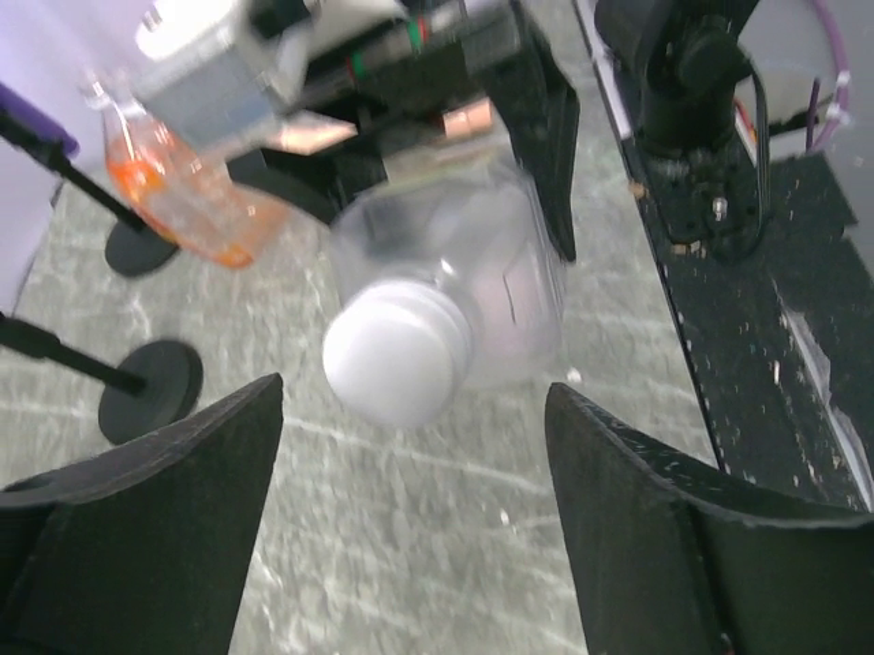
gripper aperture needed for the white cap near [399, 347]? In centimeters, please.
4
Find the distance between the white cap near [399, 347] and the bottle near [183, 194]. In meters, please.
0.38
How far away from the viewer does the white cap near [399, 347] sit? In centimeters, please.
14
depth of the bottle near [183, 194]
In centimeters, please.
44
